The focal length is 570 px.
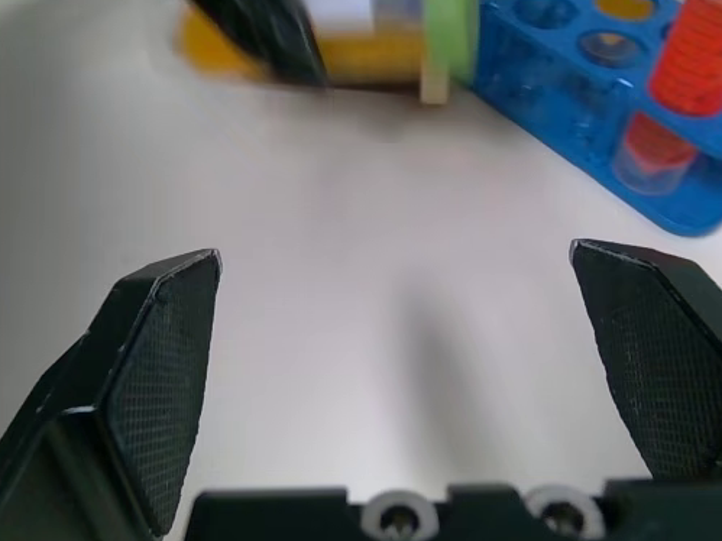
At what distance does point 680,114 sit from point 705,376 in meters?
0.159

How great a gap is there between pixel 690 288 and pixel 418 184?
171mm

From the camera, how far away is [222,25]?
183 mm

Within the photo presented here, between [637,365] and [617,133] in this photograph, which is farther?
[617,133]

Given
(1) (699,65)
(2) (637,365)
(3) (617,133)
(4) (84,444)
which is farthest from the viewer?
(3) (617,133)

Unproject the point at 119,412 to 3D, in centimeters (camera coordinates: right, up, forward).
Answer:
(-2.7, -1.6, 6.3)

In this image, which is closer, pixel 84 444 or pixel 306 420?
pixel 84 444

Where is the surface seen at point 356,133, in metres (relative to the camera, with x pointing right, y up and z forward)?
(-0.002, 0.062, 0.259)

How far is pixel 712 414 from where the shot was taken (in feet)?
0.222

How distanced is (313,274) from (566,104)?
0.131 m

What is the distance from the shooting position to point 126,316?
2.83 inches

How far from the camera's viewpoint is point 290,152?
25.0cm

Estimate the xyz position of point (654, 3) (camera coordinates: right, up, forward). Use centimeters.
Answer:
(12.6, 11.4, 24.3)

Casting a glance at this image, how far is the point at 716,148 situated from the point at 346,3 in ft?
0.422

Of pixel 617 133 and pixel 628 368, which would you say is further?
pixel 617 133

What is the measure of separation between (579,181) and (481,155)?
0.043 m

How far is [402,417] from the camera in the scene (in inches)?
7.20

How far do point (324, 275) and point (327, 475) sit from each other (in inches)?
2.85

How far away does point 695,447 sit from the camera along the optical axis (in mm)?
71

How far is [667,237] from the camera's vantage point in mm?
225

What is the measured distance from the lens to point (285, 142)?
0.254 m

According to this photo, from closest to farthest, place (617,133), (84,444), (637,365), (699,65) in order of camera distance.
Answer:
(84,444)
(637,365)
(699,65)
(617,133)

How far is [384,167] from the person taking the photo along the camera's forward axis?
0.247m
